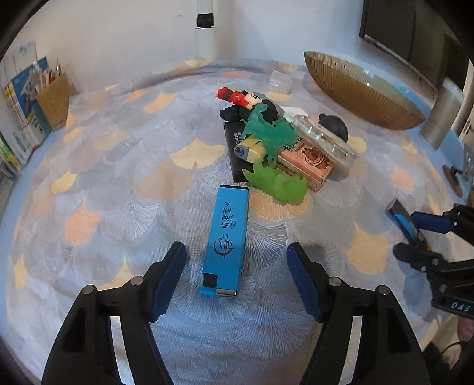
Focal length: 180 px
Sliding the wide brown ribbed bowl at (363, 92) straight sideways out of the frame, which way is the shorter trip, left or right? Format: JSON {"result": "right"}
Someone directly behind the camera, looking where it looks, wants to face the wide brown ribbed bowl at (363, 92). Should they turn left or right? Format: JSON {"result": "right"}
